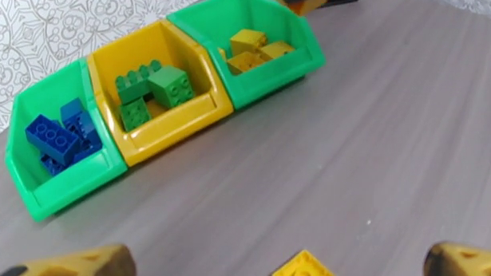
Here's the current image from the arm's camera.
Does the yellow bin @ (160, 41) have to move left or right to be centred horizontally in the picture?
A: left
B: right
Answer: B
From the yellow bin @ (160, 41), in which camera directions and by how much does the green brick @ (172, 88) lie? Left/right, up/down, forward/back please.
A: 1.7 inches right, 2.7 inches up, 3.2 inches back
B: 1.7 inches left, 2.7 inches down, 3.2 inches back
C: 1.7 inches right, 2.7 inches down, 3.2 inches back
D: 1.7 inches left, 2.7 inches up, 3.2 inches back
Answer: C
